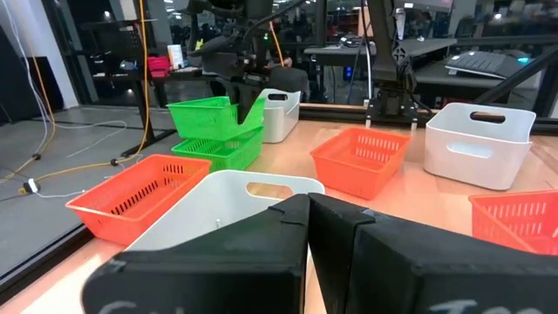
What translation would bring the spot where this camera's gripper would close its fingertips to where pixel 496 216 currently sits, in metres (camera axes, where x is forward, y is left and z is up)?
(0.202, -0.230, -0.046)

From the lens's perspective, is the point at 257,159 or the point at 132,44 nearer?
the point at 257,159

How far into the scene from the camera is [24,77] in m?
2.679

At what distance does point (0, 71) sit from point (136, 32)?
6.133 ft

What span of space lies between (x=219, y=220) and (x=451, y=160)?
366 millimetres

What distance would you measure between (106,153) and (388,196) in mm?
2309

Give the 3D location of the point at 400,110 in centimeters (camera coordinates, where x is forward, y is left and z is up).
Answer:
(69.1, -29.3, 11.9)

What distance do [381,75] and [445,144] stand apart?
0.848 ft

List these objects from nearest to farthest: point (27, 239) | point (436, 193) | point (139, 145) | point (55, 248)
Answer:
point (55, 248) < point (436, 193) < point (27, 239) < point (139, 145)

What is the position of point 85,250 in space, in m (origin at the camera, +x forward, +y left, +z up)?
(0.348, 0.244, -0.115)

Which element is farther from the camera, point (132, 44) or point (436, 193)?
point (132, 44)

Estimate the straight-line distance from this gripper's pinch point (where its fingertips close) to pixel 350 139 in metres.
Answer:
0.450

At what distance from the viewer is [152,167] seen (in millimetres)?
436

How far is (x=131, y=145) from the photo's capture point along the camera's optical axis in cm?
230.0

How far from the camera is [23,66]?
104.68 inches

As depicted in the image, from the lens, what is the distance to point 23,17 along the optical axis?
2.558m

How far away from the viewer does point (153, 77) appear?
1844 mm

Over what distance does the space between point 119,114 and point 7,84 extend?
0.922 metres

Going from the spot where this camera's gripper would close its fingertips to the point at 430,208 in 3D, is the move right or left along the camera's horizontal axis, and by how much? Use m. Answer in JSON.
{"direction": "right", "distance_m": 0.198}

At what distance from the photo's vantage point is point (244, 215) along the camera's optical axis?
35.2cm

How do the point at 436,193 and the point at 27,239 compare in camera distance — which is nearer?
the point at 436,193

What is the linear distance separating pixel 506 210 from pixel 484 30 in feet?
10.123

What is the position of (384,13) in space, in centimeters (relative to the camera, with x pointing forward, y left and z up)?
(54.0, -19.8, 28.0)

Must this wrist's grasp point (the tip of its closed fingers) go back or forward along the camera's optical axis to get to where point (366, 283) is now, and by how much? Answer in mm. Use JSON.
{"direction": "back", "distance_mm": 60}

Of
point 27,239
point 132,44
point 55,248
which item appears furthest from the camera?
point 132,44

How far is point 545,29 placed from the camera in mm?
2457

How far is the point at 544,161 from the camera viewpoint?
490mm
